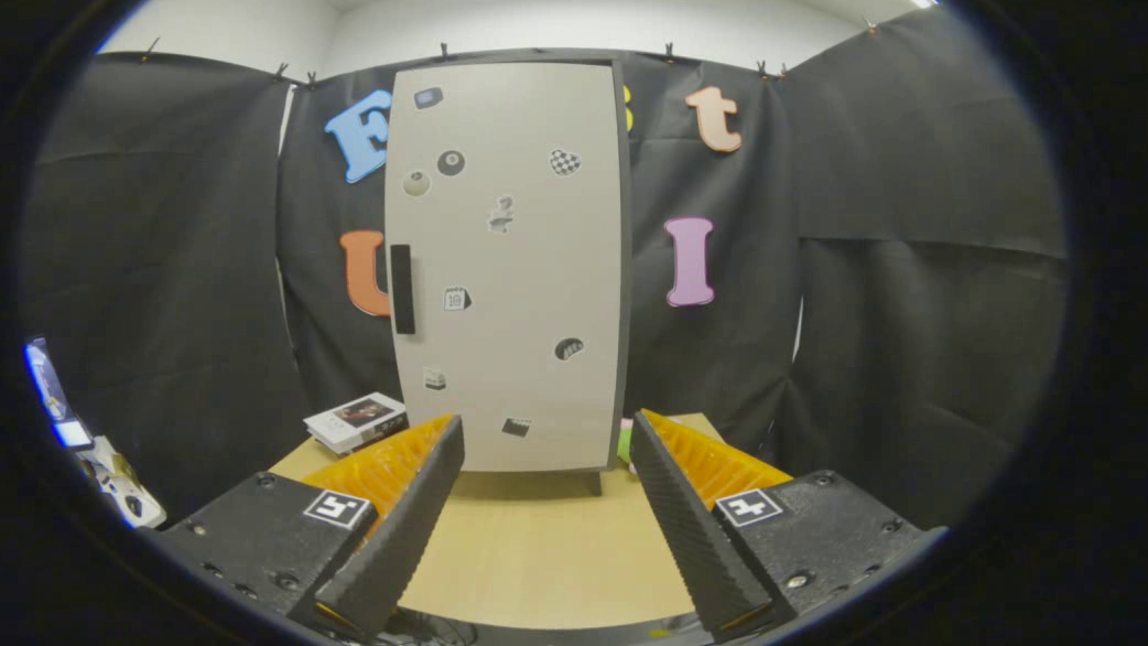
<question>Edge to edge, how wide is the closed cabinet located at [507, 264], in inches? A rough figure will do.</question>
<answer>15 inches</answer>
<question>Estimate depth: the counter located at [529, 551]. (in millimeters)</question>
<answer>475 millimeters</answer>
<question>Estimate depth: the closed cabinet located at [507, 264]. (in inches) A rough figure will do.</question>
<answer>22 inches</answer>
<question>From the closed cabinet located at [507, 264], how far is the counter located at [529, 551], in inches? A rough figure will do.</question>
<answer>23 inches</answer>
